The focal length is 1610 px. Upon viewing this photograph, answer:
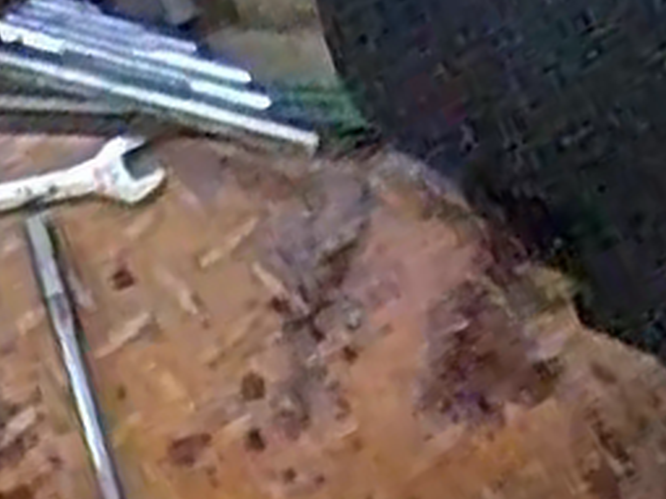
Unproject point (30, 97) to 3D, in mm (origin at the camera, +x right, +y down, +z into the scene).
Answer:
(-128, -65, 678)

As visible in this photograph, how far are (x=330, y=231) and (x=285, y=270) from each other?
25 millimetres

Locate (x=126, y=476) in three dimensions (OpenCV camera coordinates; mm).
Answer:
(-84, 93, 657)

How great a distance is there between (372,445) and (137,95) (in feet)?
0.579

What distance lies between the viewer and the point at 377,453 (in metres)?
0.667

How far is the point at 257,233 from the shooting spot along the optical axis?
67.9 centimetres

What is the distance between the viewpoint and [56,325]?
66.5 centimetres

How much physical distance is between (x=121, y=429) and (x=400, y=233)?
0.142 metres

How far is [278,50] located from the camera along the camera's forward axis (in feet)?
2.263

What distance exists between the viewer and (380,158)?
0.679m

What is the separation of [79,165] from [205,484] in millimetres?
145

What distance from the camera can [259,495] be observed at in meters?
0.660

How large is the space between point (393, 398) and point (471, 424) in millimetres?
33

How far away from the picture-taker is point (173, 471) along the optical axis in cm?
65.9

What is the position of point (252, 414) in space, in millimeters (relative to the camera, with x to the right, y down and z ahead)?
(-33, 68, 666)

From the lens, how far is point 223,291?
67.5 cm

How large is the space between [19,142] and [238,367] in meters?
0.134

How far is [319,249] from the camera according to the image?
678 mm
